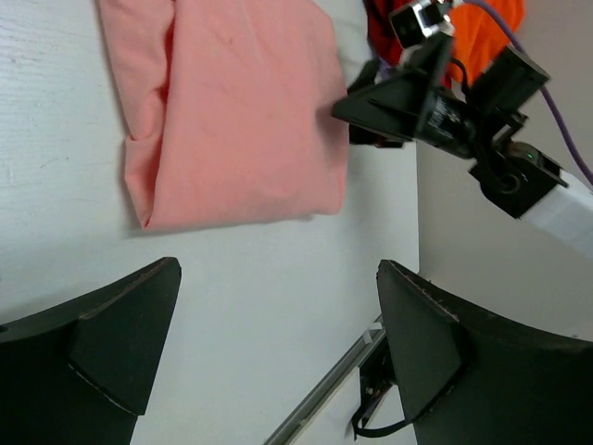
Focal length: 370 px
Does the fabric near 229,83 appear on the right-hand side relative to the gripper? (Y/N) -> N
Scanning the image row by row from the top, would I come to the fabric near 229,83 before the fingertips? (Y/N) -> Y
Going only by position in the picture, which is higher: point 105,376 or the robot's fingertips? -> The robot's fingertips
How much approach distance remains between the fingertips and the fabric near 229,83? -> Approximately 17.6 centimeters
